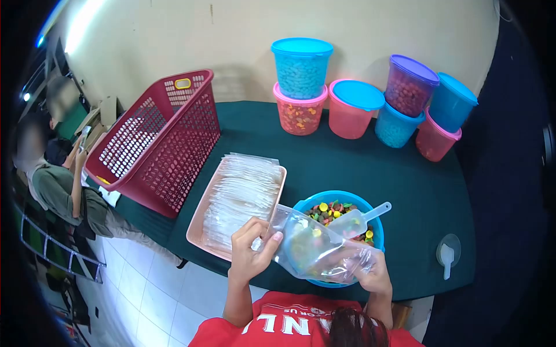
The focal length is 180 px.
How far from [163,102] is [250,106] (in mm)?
482

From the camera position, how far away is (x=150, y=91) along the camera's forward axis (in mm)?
619

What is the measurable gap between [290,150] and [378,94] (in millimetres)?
432

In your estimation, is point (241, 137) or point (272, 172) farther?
point (241, 137)

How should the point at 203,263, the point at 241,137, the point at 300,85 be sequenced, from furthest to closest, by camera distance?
the point at 241,137 > the point at 300,85 > the point at 203,263

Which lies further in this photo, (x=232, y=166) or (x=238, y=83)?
(x=238, y=83)

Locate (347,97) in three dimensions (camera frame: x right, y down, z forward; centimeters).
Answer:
(23.1, -25.1, 57.1)

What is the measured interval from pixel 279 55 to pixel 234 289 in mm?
622

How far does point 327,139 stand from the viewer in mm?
748

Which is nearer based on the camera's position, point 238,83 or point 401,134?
point 401,134

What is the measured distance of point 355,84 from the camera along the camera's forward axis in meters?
0.607

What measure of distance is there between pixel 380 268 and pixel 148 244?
4.032 feet

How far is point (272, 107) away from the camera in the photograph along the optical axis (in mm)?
950

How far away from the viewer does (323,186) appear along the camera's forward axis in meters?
0.761

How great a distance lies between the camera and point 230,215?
0.505 metres

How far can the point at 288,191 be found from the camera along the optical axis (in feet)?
2.455

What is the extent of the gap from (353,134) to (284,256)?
0.607m

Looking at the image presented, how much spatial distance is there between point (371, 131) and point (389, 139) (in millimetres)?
106

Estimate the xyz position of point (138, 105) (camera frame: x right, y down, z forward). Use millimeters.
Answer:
(-661, -287, 580)

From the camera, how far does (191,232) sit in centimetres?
44.7

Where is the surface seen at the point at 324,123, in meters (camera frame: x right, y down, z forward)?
(0.183, -0.193, 0.746)

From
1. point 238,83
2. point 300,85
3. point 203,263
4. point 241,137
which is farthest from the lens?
point 238,83

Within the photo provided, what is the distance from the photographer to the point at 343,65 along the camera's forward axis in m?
0.602
